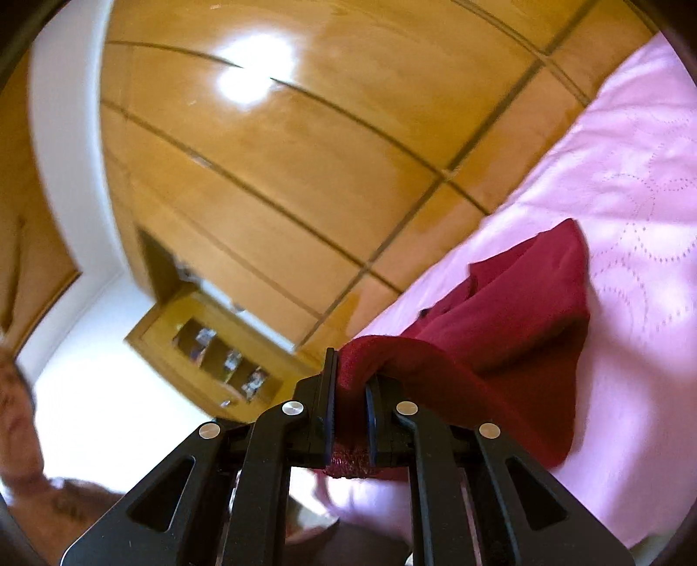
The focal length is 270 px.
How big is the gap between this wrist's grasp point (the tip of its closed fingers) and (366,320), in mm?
859

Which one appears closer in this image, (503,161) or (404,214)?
(503,161)

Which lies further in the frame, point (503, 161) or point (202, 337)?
point (202, 337)

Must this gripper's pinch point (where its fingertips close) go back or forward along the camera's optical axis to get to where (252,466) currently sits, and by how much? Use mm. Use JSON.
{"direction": "back", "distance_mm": 73}

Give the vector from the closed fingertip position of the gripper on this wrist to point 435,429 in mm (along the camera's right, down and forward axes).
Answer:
(26, 6, -58)

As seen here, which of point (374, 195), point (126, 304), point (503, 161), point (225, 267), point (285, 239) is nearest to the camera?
point (503, 161)

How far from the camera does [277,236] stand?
2.875 ft

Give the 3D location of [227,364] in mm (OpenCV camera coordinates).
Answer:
(-1186, 729, 2388)

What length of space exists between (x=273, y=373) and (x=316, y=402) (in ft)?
8.649

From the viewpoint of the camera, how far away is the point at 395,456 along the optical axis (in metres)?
0.069

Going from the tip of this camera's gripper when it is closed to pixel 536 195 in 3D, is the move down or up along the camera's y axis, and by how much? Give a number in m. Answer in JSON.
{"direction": "up", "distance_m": 0.194}

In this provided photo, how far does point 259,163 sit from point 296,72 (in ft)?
0.985

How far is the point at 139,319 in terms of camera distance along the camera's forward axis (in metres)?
2.087

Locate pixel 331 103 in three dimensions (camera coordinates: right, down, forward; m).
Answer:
(-0.038, -0.424, 0.507)

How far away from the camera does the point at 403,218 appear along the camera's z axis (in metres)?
0.648

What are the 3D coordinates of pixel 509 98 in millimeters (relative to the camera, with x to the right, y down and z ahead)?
(311, -370, 350)

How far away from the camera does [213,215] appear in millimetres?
939

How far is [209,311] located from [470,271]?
2.639m

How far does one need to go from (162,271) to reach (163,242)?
86.7cm

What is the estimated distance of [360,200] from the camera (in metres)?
0.662

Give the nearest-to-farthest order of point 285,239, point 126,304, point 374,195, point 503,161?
point 503,161, point 374,195, point 285,239, point 126,304

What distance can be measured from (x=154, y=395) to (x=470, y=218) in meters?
2.710

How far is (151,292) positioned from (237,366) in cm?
110.1

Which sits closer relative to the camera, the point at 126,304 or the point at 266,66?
the point at 266,66

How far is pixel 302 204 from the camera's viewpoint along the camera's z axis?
2.448 feet

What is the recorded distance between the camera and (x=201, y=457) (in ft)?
0.185

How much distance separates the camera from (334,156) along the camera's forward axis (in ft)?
1.977
